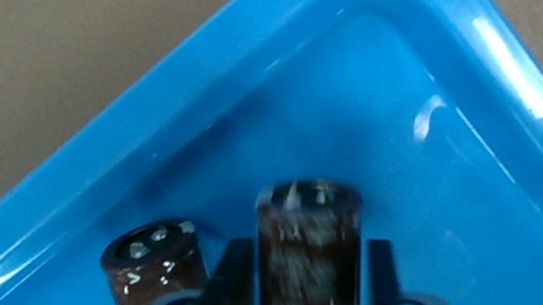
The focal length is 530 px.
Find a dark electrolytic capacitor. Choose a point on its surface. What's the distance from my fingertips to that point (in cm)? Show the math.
Where the fingertips would meet: at (309, 288), depth ~ 16.4 cm
Dark electrolytic capacitor: at (308, 218), depth ~ 13.3 cm
Ahead = object depth - fingertip depth = 13.3 - 16.4 = -3.1 cm
Right of the fingertips ~ 0.2 cm
Down from the fingertips ~ -3.0 cm
Distance = sqrt(ahead**2 + right**2 + down**2) = sqrt((-3.1)**2 + 0.2**2 + (-3.0)**2) = 4.3 cm
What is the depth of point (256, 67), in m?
0.154
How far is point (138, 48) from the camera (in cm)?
16.6
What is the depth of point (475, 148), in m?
0.175
